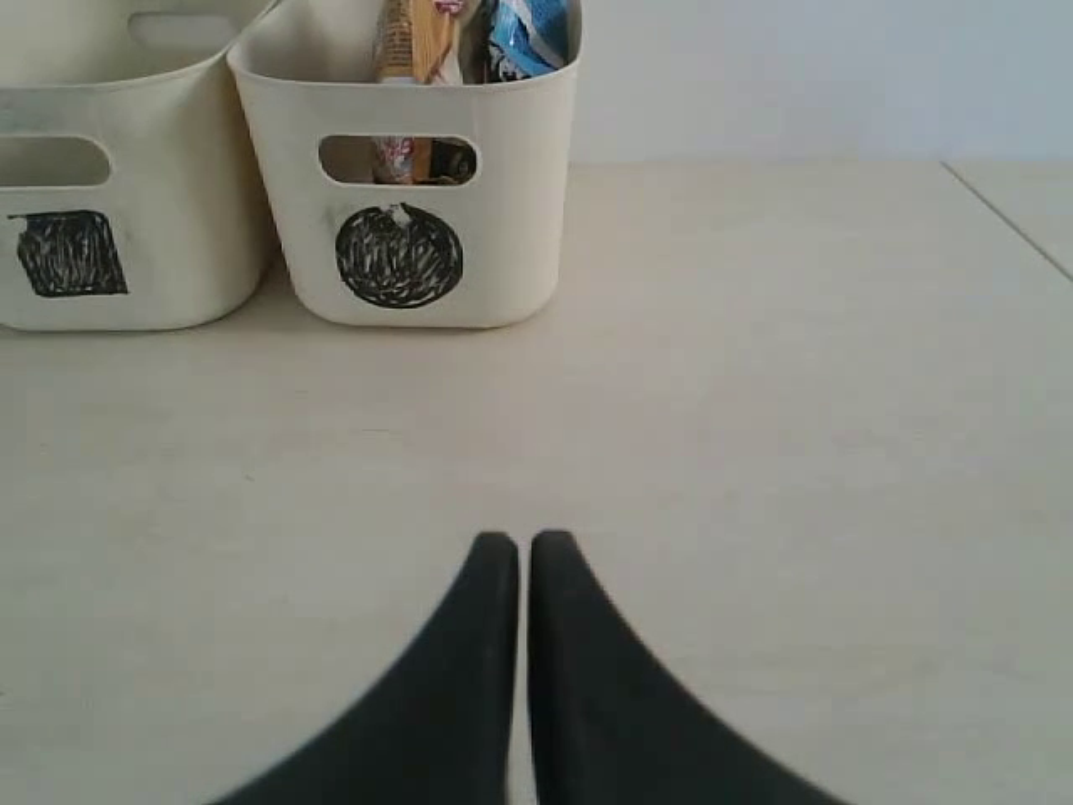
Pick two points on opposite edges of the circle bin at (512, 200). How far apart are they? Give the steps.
Physical size ≈ 15.6 cm
Edge pixels: (262, 164), (567, 164)
Size in the image = 567 - 262 = 305 px
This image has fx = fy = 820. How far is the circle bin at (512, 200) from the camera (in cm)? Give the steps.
Depth = focal length × physical size / size in the image = 820 × 15.6 / 305 = 41.9 cm
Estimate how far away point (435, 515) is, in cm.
35.7
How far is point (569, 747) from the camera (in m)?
0.068
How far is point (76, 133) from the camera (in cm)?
39.2
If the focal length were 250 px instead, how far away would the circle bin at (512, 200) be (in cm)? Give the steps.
Depth = focal length × physical size / size in the image = 250 × 15.6 / 305 = 12.8 cm
